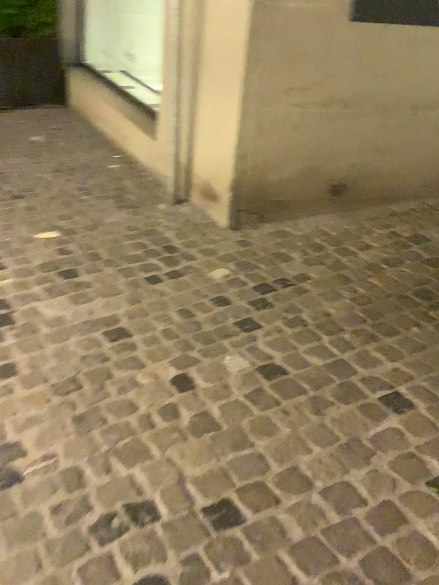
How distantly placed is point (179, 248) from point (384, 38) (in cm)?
139

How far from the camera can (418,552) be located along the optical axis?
1.42 m

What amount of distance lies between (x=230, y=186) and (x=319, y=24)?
86 cm

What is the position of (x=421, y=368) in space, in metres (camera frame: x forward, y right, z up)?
(2.07, 0.69, -0.26)

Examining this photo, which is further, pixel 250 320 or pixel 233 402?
pixel 250 320

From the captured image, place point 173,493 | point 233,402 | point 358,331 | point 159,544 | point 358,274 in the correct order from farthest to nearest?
point 358,274
point 358,331
point 233,402
point 173,493
point 159,544

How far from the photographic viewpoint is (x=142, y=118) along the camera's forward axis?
4359 mm

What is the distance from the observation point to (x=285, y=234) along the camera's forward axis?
301 centimetres

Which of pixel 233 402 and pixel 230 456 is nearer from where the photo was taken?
pixel 230 456

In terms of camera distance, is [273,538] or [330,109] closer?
[273,538]

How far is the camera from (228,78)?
2822 millimetres

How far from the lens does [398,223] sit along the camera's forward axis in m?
3.11

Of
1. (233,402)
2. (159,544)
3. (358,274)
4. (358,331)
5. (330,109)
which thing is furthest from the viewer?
(330,109)

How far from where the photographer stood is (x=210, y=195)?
10.4ft

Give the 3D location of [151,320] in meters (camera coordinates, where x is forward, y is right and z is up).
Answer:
(2.27, -0.26, -0.10)

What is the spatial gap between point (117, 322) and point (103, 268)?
1.58 feet

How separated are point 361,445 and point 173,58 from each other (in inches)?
93.5

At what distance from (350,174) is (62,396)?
198cm

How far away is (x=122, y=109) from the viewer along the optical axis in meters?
4.60

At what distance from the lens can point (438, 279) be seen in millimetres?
2591

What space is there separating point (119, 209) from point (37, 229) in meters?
0.48

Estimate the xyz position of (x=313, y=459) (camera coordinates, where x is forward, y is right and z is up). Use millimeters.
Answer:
(1672, 257, -456)

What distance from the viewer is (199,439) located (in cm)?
173
